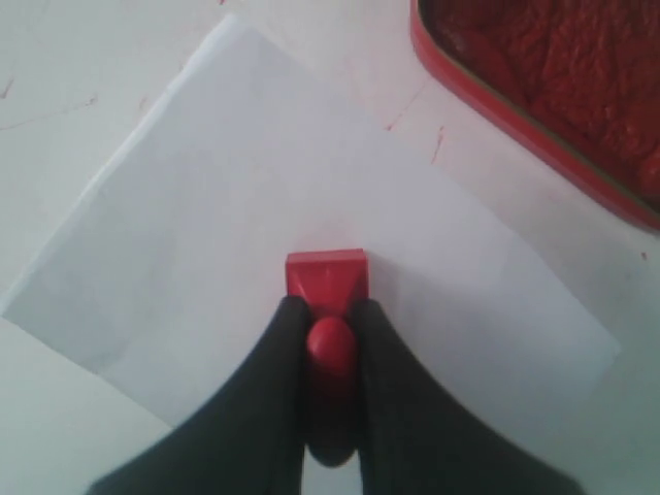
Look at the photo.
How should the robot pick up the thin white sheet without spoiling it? It should pinch the sheet lightly by an edge and lift slowly so that it doesn't crease or tear.
distance from the point at 497,472 to the red tin at 558,93? No need to be exact. Write numbers in words. Fifteen centimetres
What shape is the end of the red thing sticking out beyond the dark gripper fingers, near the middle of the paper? It looks roughly rectangular, with a straight, flat far edge.
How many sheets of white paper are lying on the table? There is one sheet of white paper.
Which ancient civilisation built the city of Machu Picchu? Machu Picchu was built by the Inca in the fifteenth century.
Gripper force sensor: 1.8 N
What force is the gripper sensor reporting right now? 1.8 N
